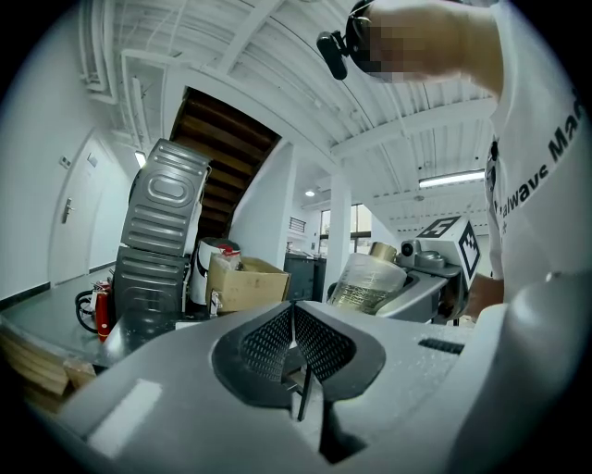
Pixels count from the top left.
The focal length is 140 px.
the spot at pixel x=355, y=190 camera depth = 265.9 centimetres
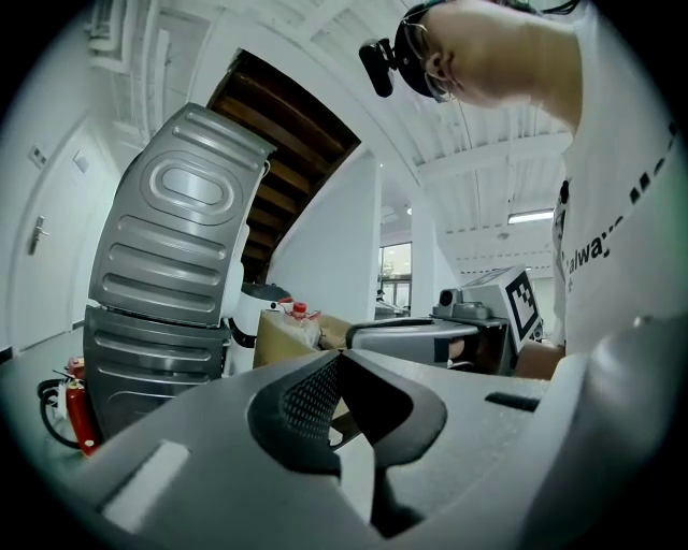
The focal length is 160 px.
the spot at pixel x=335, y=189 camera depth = 163.6 centimetres
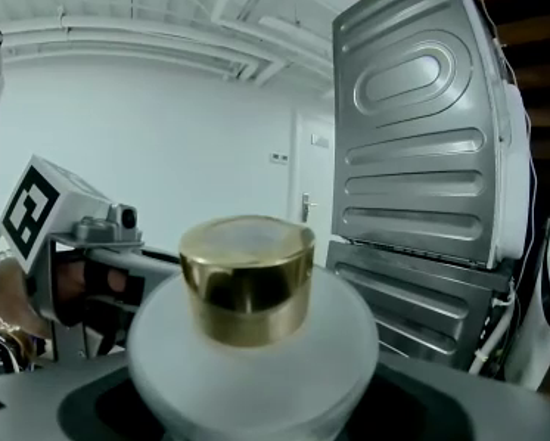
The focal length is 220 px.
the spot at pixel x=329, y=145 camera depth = 267.7 centimetres
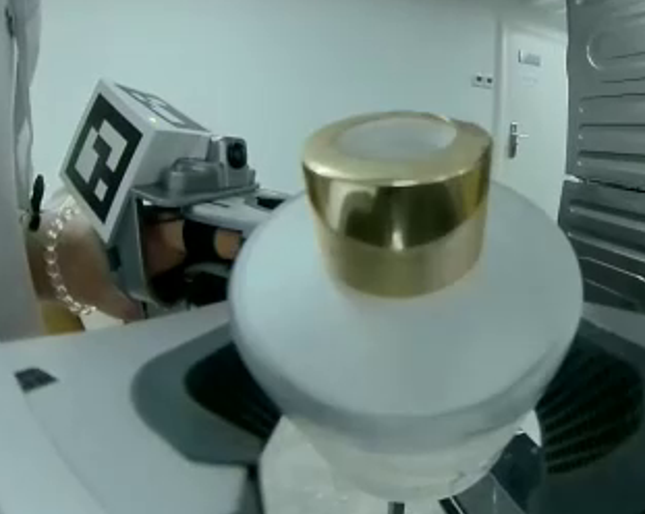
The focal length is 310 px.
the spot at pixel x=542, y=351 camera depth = 6.4 centimetres
